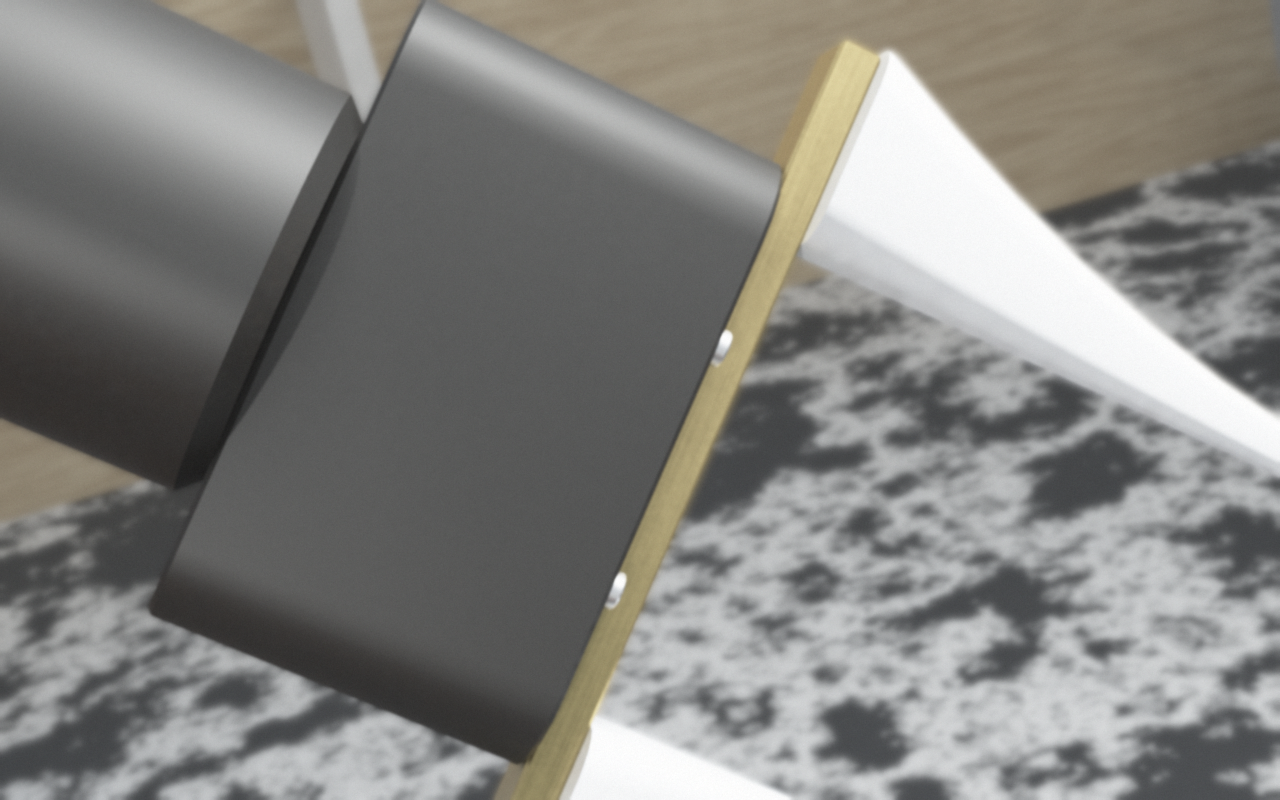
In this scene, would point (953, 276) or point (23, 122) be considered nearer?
point (23, 122)

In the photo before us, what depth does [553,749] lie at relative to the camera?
0.238 metres

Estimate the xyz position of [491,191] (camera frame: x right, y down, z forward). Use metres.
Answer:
(-0.018, -0.026, 0.229)

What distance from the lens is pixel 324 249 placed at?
0.226 metres

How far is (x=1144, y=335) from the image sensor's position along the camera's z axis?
252 mm

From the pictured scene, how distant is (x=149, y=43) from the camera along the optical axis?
216 mm

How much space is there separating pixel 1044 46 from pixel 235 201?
3422 millimetres

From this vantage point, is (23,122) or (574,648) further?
(574,648)

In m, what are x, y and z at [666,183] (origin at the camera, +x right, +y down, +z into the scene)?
(0.003, -0.027, 0.233)

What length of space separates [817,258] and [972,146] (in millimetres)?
3334

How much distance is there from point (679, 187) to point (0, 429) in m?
3.209

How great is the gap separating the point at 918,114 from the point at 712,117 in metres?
3.164

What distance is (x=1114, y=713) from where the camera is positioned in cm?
184.3

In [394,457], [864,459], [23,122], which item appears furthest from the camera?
[864,459]

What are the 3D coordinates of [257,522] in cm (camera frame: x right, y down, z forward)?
(-4.7, 1.5, 22.5)

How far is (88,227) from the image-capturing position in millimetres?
206

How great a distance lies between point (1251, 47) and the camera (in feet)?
11.698

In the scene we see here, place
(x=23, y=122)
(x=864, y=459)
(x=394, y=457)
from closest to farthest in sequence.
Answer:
(x=23, y=122) < (x=394, y=457) < (x=864, y=459)

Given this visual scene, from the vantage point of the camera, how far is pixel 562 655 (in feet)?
0.760

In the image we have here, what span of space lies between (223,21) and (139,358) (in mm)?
3060

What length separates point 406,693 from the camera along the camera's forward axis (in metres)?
0.231

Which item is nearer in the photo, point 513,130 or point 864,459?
point 513,130

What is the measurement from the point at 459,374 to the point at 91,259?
4.7cm
